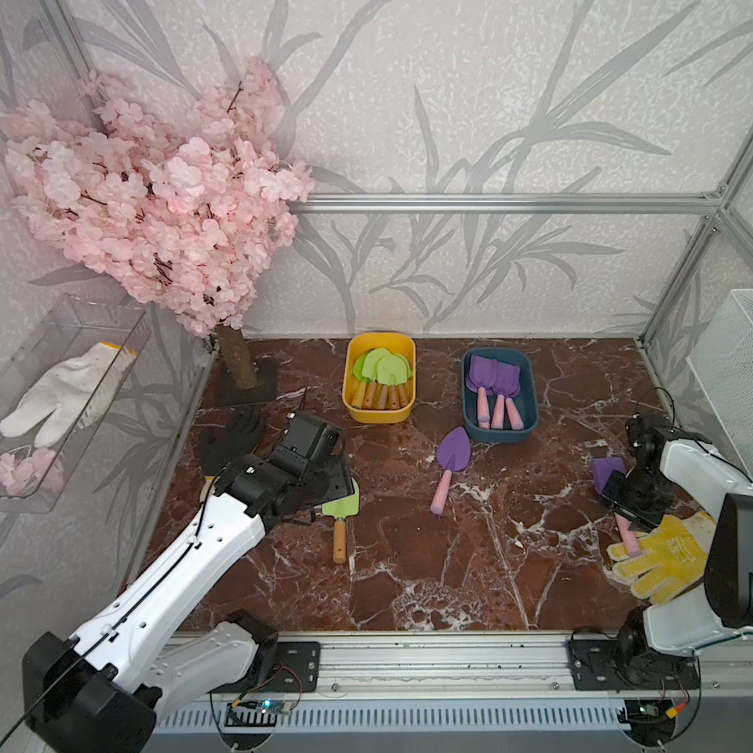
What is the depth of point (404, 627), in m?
0.795
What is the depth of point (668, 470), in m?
0.648
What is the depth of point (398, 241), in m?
1.059
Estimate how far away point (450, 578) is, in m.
0.847
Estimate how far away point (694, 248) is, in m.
1.037
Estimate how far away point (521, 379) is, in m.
1.116
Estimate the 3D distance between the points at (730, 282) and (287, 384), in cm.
101.9
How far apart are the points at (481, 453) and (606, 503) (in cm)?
27.7
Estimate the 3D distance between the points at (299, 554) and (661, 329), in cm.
104.4
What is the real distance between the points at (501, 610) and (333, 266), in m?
0.814
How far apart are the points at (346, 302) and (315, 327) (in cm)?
12.7
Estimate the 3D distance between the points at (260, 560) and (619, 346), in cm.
99.9
